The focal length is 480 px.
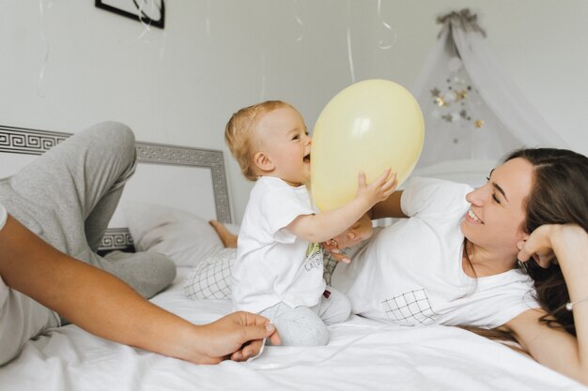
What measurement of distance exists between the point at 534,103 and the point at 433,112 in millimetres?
748

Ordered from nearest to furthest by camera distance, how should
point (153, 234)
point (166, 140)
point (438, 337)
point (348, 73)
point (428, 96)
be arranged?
point (438, 337), point (153, 234), point (166, 140), point (428, 96), point (348, 73)

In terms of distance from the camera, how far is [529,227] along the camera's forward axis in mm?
1029

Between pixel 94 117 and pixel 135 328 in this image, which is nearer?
pixel 135 328

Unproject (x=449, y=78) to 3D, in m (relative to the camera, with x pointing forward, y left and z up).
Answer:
(2.95, -0.95, 0.72)

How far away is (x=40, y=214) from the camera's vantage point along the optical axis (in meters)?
1.21

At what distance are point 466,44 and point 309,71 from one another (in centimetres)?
112

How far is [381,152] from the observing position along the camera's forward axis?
95cm

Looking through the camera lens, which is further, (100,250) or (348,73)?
(348,73)

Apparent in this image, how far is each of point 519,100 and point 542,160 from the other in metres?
1.80

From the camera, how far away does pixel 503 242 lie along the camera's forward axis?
3.51 feet

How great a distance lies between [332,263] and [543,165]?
618 mm

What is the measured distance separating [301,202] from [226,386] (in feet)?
1.49

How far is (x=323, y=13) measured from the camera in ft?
11.8

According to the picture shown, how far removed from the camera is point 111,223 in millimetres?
2176

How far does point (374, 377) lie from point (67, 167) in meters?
1.00

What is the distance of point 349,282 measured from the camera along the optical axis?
1.31 metres

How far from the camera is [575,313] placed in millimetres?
897

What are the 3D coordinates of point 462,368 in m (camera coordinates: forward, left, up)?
(0.84, -0.29, -0.30)

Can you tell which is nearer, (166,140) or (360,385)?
(360,385)

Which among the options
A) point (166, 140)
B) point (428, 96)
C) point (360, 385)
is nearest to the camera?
point (360, 385)

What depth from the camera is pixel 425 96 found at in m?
3.04

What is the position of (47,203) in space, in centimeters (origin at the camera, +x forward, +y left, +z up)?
(123, 63, -2)
